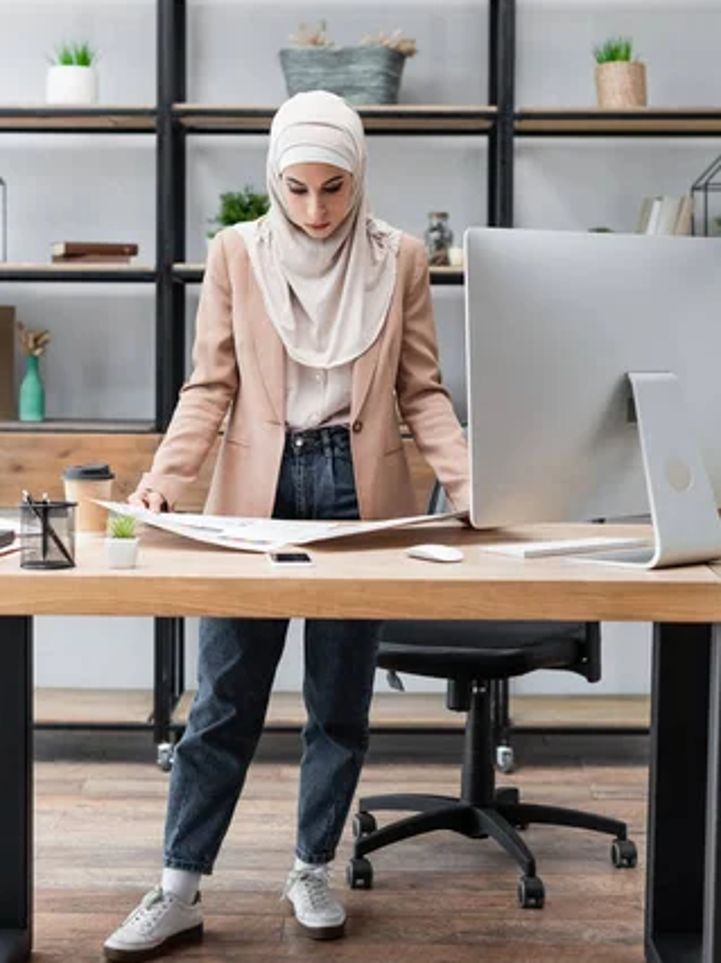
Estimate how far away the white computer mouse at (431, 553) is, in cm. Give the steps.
Edge pixels: (406, 551), (464, 556)
Real span: about 8.0 cm
Apparent span = sqrt((464 - 406)^2 + (556 - 551)^2) = 58 px
Focal length: about 1480 px
Distance = focal length * real span / apparent span = 1480 * 8.0 / 58 = 204.1 cm
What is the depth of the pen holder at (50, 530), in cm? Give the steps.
Edge pixels: (45, 499), (45, 571)
Real span: about 9.5 cm
Apparent span = 571 - 499 = 72 px
Distance = focal length * real span / apparent span = 1480 * 9.5 / 72 = 195.3 cm
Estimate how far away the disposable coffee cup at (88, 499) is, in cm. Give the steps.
Edge pixels: (88, 464), (88, 534)
Real span: about 10.6 cm
Apparent span = 534 - 464 = 70 px
Distance = focal length * real span / apparent span = 1480 * 10.6 / 70 = 224.1 cm
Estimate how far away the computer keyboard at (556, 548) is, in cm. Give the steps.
Edge pixels: (490, 553), (649, 542)
Real span: about 23.2 cm
Apparent span = sqrt((649 - 490)^2 + (553 - 542)^2) = 159 px
Distance = focal length * real span / apparent span = 1480 * 23.2 / 159 = 215.9 cm
